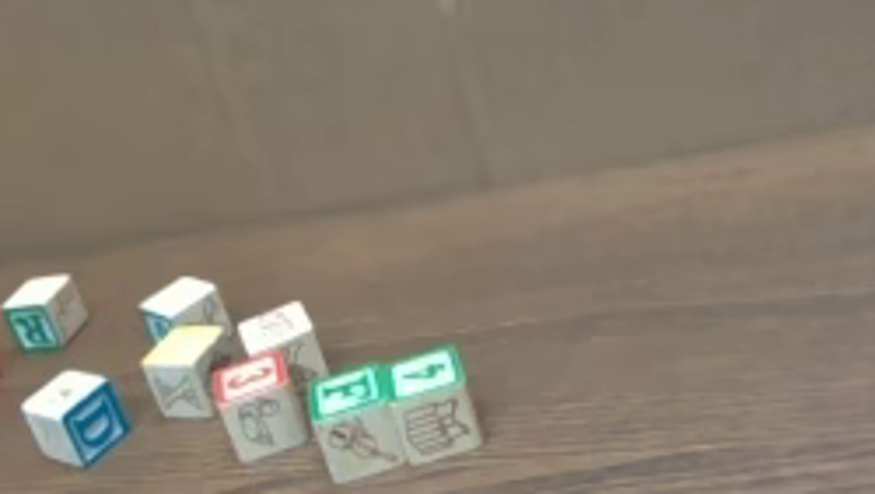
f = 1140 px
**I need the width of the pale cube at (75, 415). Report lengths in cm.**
4.0

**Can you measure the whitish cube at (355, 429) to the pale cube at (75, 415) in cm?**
14.3

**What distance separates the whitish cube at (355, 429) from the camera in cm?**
43.3

